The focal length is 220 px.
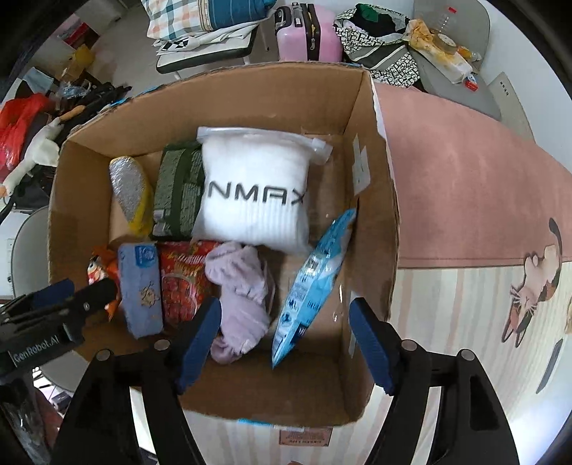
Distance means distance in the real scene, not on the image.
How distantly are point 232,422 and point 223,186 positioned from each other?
312 millimetres

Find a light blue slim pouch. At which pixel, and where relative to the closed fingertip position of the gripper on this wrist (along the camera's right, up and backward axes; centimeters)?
(315, 279), offset (2.5, 0.5, -5.8)

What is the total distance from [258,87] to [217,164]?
0.073 metres

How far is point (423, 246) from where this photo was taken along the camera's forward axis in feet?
0.692

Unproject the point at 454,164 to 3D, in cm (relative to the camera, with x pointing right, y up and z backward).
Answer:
(21.7, 9.9, -20.6)

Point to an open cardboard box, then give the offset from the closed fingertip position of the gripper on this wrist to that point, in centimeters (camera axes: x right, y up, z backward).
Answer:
(375,222), offset (5.9, 5.0, -0.7)

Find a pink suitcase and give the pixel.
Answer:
[307, 32]

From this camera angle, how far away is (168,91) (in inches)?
5.26

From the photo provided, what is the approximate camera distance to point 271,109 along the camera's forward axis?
0.174 m

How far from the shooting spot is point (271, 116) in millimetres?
185

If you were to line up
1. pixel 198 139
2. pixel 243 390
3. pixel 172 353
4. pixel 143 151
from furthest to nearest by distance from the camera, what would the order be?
pixel 143 151
pixel 198 139
pixel 243 390
pixel 172 353

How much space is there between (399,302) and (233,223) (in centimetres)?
19.0

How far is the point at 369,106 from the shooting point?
0.397 feet

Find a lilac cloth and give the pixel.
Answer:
(239,293)

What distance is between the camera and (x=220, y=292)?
0.691ft

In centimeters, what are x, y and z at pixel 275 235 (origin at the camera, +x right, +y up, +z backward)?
(-0.7, 0.6, -17.4)

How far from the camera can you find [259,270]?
0.577 feet

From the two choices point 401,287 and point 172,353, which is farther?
point 401,287

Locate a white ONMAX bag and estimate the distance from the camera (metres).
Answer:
[257,193], 0.165 metres

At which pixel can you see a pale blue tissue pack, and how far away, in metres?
[139,286], 0.180 metres

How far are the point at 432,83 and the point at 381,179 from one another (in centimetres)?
78.0

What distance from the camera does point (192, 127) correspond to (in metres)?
0.193

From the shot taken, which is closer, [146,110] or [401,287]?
[146,110]
